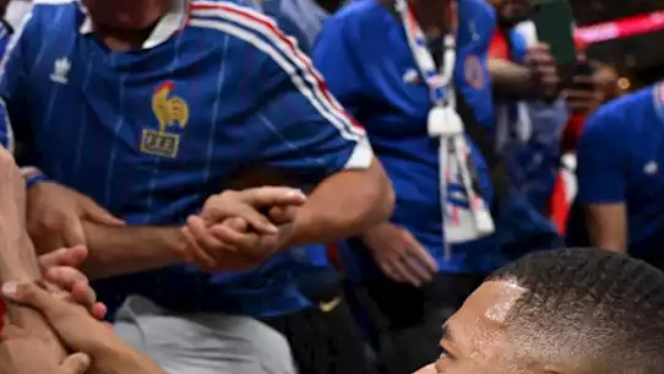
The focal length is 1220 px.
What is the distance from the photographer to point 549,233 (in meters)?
3.57

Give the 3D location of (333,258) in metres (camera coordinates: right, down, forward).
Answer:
(0.00, 0.20, 3.48)

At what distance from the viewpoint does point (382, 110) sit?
3.42 meters

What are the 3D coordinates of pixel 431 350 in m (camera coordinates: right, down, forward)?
(0.25, 0.41, 3.06)

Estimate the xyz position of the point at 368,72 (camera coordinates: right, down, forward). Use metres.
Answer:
(0.09, -0.31, 3.39)

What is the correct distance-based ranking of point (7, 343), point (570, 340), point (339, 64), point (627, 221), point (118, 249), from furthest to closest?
point (627, 221)
point (339, 64)
point (118, 249)
point (7, 343)
point (570, 340)

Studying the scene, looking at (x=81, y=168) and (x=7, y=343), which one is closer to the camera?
(x=7, y=343)

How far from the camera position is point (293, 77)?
2.41m

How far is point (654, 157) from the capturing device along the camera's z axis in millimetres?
4213

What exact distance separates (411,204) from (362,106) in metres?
0.30

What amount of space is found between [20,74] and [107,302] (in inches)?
19.4

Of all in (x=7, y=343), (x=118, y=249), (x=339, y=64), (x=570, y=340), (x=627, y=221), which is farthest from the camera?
(x=627, y=221)

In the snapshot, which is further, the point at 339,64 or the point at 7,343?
the point at 339,64

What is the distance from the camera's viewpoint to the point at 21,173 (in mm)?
1937

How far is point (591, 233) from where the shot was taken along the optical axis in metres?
4.14

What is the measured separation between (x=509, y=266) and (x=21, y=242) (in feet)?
2.40

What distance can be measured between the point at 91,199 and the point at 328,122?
49cm

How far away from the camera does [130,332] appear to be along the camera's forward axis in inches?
92.7

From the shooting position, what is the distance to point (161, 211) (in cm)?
239

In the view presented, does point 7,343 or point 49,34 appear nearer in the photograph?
point 7,343

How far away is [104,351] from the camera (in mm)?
1624

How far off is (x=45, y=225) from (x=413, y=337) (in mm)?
1392

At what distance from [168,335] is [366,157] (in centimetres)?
53
